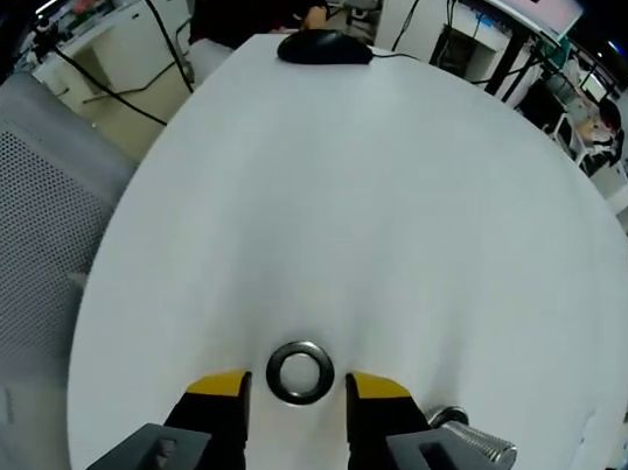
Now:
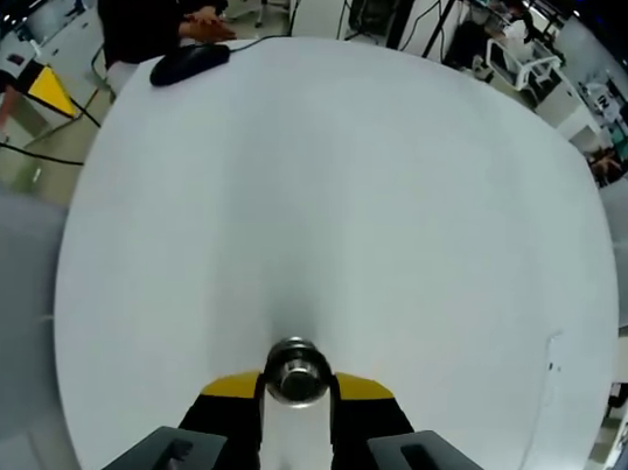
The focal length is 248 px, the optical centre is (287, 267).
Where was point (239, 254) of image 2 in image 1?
[400, 297]
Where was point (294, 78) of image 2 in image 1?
[437, 107]
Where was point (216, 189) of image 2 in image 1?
[374, 205]
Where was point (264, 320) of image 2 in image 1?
[413, 381]
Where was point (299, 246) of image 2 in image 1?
[458, 301]
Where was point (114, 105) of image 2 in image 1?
[218, 66]
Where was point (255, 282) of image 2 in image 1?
[412, 336]
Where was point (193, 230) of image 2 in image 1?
[342, 249]
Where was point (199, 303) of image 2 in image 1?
[338, 351]
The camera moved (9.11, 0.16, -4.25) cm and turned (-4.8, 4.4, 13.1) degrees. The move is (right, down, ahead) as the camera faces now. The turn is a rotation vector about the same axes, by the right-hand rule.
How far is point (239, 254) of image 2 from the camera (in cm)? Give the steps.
Match in image 1: (400, 297)
Lens distortion: too large to triangulate
Estimated depth: about 18.0 cm
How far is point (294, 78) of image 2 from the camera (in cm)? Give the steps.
Match in image 1: (437, 107)
Lens distortion: too large to triangulate
Estimated depth: about 22.1 cm
